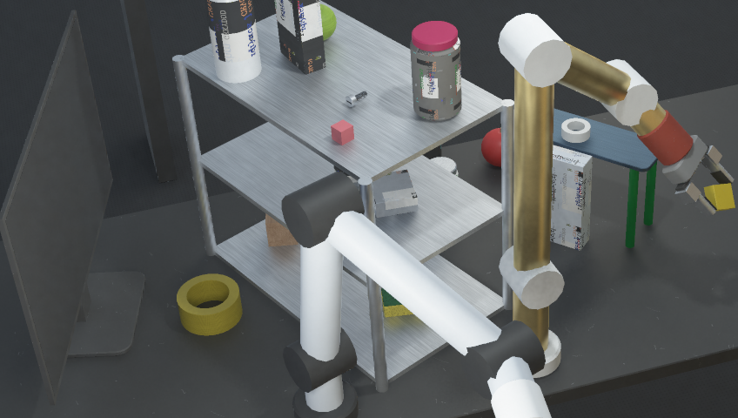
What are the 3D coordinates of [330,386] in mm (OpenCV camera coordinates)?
(-61, 280, 2221)

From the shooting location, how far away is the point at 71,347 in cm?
244.9

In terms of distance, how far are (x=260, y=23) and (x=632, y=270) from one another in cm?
79.6

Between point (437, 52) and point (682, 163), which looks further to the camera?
point (682, 163)

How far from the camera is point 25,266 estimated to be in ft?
6.935

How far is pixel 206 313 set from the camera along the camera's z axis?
2.439 m

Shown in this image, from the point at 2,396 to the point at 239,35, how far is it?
0.734m

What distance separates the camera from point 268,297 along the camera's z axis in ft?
8.322

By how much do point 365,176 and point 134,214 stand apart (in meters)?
0.817

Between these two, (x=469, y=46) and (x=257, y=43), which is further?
(x=469, y=46)

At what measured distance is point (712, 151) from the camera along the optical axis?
90.75 inches

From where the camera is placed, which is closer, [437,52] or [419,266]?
[419,266]

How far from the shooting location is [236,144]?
8.350ft

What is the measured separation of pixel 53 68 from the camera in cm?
233.9

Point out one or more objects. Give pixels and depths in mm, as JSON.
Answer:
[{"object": "box", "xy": [394, 194], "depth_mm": 2342}]

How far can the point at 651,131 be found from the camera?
2240 mm

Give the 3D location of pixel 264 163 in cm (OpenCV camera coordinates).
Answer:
(-18.6, -8.1, 249.2)

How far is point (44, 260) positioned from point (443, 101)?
0.676 metres
